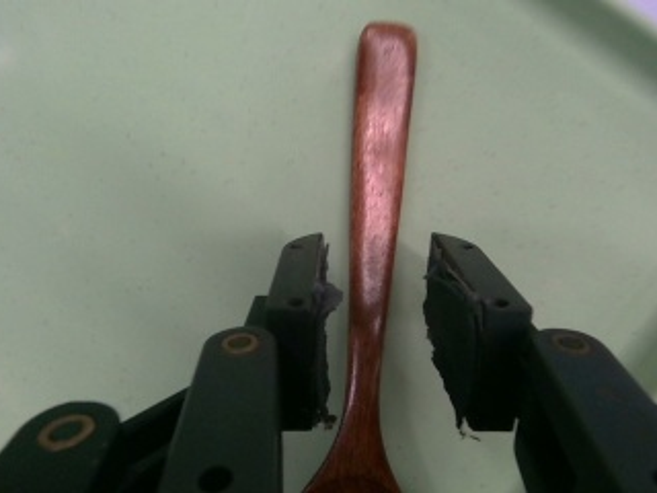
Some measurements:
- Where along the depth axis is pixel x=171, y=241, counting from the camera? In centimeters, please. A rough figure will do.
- About 13 centimeters.
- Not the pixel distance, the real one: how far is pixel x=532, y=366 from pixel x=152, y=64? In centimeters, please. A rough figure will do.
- About 13 centimeters.
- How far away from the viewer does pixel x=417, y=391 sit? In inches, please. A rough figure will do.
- About 5 inches.
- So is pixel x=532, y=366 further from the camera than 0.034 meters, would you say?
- Yes.
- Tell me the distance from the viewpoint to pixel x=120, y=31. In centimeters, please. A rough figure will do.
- About 13 centimeters.
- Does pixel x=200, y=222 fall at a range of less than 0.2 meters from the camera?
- Yes.
